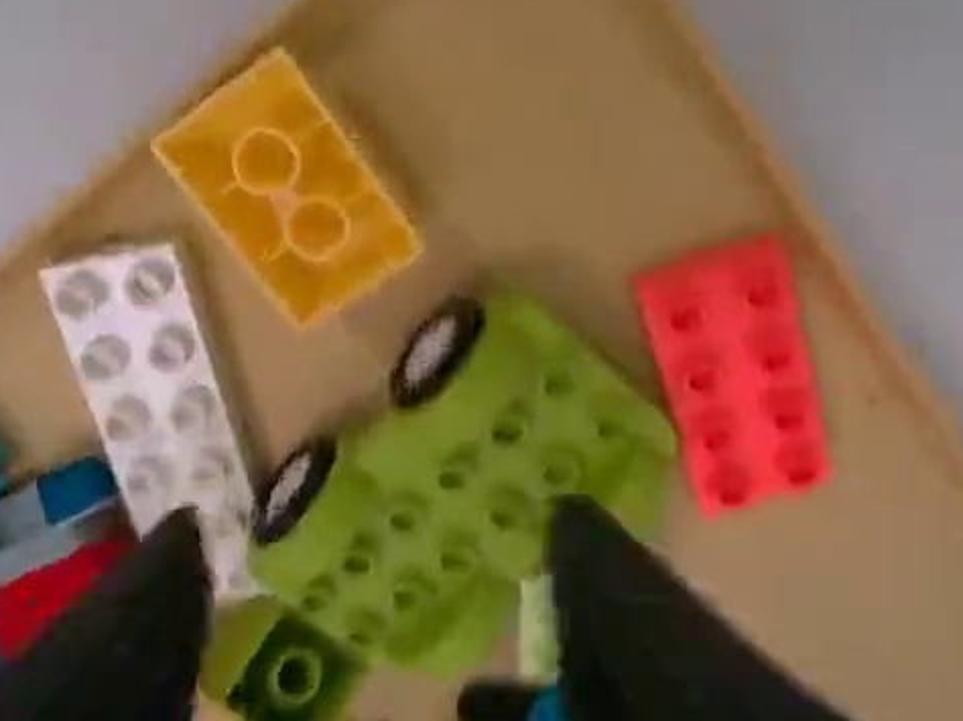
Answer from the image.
If a printer prints this photo starting from its bottom edge, which of the yellow block located at [289, 189] or the white block located at [151, 395] gets printed first? the white block
If a loop walks image rows from top to bottom, which of the white block located at [151, 395] or the yellow block located at [289, 189] does it hit first? the yellow block
Which way should a virtual pan shift the view, left or right, so that the yellow block located at [289, 189] drifts toward the edge? right
Would the white block located at [151, 395] sit on the left once the photo is rotated through 180 degrees? no
